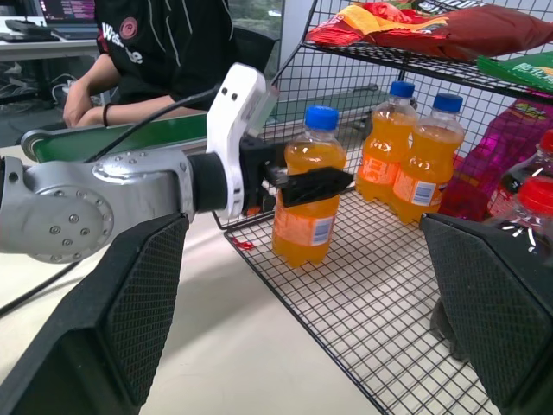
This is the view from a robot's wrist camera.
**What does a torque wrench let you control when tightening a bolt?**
A torque wrench lets you control how much turning force is applied to the bolt.

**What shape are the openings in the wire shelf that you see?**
The openings in the wire shelf are square.

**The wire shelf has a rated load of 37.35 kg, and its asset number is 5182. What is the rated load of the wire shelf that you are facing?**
The rated load of the wire shelf is 37.35 kg.

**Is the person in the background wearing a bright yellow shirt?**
No, the person is wearing a dark shirt.

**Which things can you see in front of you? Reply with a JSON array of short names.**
["robot arm", "orange drink bottles", "bottles with red caps", "wire shelf", "red snack bag", "purple bag", "green bag", "person", "white table"]

**Range to the bottle @ (304, 227)?**
32.8 centimetres

